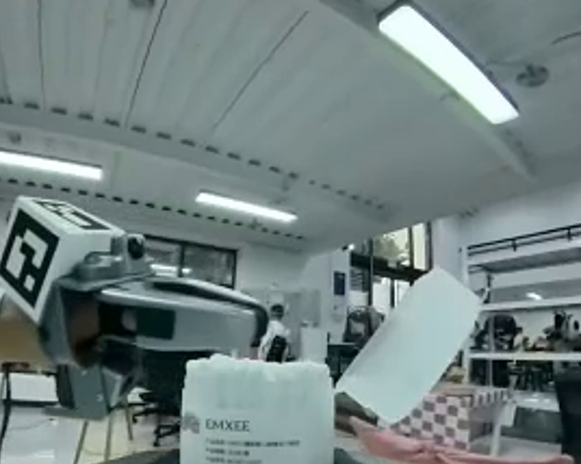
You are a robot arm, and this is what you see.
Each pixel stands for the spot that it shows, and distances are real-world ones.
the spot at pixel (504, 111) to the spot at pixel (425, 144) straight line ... 1.24 metres
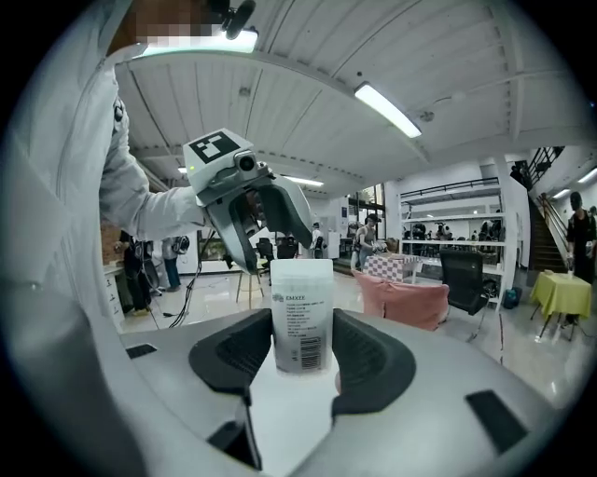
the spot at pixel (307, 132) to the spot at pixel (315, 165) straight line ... 1.29 metres
